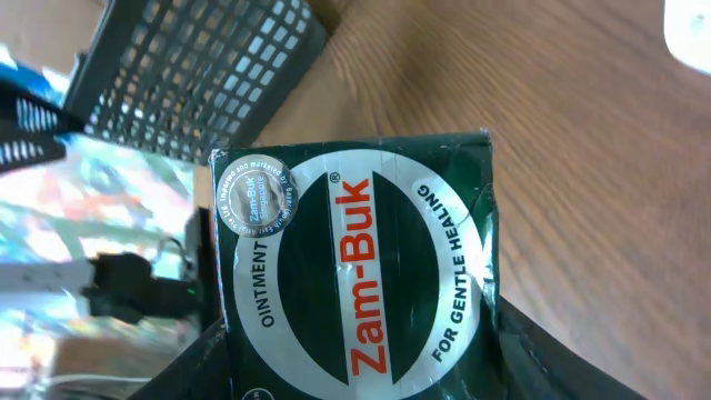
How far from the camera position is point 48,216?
3.353 ft

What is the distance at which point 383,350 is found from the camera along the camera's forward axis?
0.076 meters

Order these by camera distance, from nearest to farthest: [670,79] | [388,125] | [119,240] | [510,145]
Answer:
[670,79] < [510,145] < [388,125] < [119,240]

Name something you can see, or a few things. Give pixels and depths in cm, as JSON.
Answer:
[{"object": "basket", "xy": [190, 67], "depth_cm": 52.4}]

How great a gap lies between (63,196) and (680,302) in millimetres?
1274

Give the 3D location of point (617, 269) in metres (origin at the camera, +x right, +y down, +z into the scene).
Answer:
(0.166, 0.045, 0.223)

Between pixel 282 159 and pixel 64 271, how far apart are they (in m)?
0.564

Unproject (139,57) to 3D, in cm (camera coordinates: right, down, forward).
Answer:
(-29.0, -19.2, 48.7)

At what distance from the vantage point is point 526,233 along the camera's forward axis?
0.884ft

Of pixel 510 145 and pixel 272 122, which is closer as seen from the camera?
pixel 510 145

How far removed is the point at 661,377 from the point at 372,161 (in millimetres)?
227

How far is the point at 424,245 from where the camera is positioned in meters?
0.078

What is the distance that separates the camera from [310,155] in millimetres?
79

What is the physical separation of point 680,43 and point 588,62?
2.38 inches

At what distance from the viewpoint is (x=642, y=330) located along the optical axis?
0.206 m

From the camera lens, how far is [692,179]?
0.212 meters

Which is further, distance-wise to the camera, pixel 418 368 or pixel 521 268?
pixel 521 268

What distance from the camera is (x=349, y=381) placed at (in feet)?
0.248
